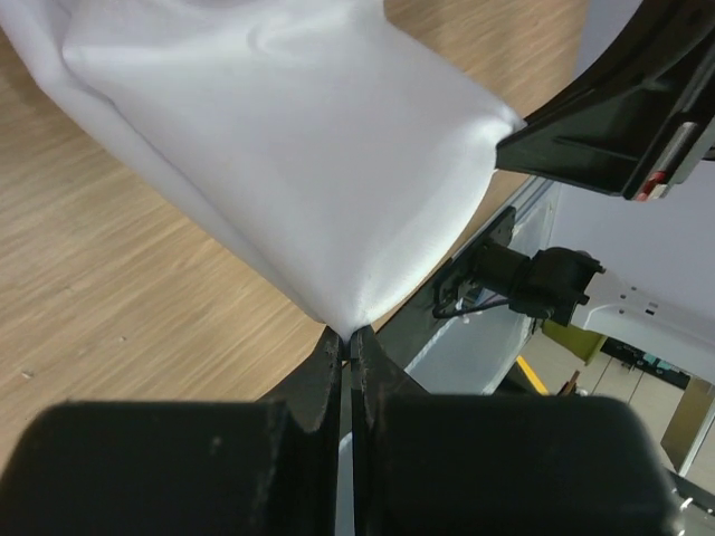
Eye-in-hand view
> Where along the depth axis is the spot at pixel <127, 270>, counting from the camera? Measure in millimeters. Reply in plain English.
Measured from the camera, the spot at pixel <127, 270> is 232 millimeters away.
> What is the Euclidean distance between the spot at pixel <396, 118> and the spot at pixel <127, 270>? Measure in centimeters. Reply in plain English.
The real-world distance between the spot at pixel <396, 118> and the spot at pixel <127, 270> is approximately 16.1 centimeters.
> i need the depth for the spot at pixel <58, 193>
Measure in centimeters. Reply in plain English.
The spot at pixel <58, 193> has a depth from the camera of 19.2 centimeters.
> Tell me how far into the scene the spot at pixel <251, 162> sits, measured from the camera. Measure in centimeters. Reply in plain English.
The range from the camera to the spot at pixel <251, 162> is 17.2 centimeters.
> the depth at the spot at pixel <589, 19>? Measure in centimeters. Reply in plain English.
From the lens, the spot at pixel <589, 19> is about 59.5 centimeters away.
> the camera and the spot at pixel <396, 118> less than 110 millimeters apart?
no
